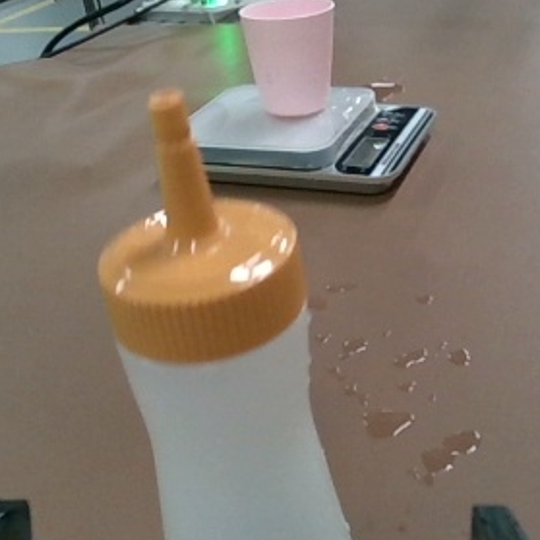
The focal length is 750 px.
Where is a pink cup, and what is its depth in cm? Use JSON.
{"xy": [287, 30], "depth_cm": 56.6}
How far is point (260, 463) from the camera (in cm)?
20.7
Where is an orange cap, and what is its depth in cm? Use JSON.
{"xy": [200, 281], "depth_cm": 17.7}
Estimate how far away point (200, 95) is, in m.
0.811
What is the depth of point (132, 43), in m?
1.039
